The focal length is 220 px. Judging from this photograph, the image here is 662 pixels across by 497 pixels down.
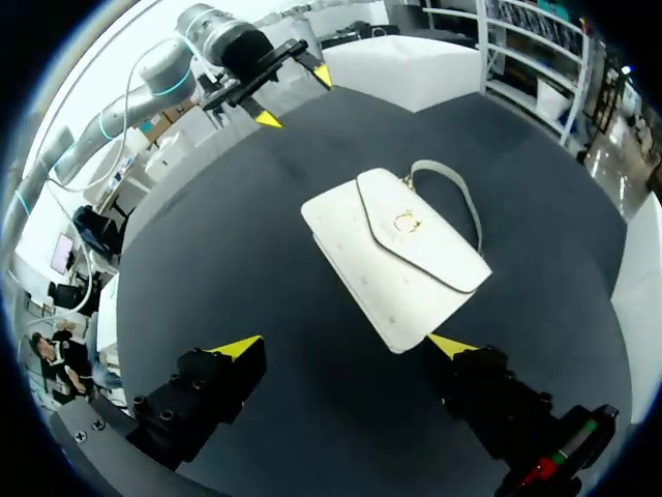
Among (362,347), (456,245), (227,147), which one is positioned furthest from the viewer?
(227,147)

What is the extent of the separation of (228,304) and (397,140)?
411mm

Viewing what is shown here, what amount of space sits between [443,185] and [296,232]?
23.6 centimetres

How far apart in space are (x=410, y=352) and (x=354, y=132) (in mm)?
416

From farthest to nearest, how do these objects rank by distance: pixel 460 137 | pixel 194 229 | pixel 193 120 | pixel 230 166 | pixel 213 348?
1. pixel 193 120
2. pixel 230 166
3. pixel 194 229
4. pixel 460 137
5. pixel 213 348

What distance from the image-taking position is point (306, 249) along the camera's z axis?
0.991 ft

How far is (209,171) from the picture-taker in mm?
492

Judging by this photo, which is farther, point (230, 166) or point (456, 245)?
point (230, 166)

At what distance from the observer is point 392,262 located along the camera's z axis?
207 millimetres

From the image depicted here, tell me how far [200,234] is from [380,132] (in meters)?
0.422

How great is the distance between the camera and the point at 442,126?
0.365 m

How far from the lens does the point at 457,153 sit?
1.064 feet

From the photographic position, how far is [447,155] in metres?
0.326

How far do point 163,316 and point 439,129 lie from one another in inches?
26.23

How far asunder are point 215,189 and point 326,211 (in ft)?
1.153

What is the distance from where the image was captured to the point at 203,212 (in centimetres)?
41.1

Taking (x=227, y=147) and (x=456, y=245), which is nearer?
(x=456, y=245)

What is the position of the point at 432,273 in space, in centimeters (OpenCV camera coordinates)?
(8.5, 1.6, 19.3)

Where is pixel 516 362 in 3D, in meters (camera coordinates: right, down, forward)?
(0.206, 0.125, 0.174)

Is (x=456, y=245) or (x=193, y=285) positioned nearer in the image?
(x=456, y=245)

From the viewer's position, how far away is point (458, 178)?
0.294 meters

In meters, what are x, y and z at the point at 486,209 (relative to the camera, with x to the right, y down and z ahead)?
(0.213, -0.070, 0.268)

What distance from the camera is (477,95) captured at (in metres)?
0.412
